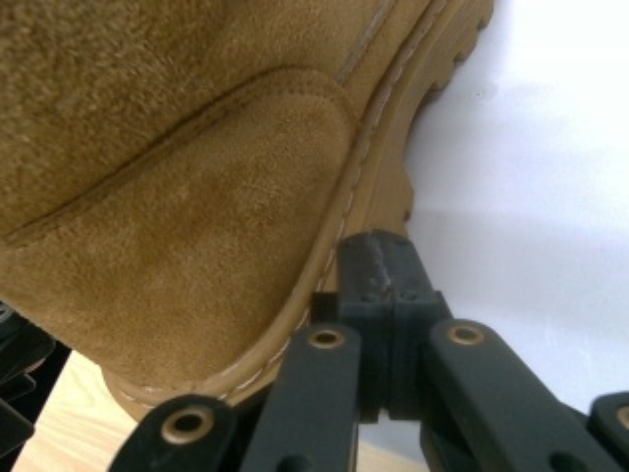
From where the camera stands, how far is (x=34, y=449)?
46.1 cm

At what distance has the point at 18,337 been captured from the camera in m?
0.138

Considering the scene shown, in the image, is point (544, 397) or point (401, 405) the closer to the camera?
point (544, 397)

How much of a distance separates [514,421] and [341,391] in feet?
0.072

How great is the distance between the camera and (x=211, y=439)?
5.3cm

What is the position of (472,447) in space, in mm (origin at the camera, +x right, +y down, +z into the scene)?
(21, 28, 55)

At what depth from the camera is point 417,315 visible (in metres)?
0.076

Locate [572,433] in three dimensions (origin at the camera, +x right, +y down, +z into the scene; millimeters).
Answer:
(30, 23, 49)

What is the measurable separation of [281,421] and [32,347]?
0.123 metres

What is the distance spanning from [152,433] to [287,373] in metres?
0.019

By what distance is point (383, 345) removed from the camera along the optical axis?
0.257 ft

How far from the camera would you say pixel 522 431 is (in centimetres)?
5.0

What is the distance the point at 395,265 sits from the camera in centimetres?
9.0

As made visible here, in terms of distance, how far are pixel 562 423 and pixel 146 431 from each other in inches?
2.03

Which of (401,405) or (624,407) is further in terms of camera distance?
(401,405)

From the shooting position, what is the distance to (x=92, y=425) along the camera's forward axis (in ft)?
1.430

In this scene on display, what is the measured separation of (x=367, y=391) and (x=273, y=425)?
0.092 feet

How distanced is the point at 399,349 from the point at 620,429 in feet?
0.113

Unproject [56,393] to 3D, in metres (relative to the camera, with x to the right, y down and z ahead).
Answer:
(-0.286, 0.175, 0.487)

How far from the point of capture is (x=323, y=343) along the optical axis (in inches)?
2.77
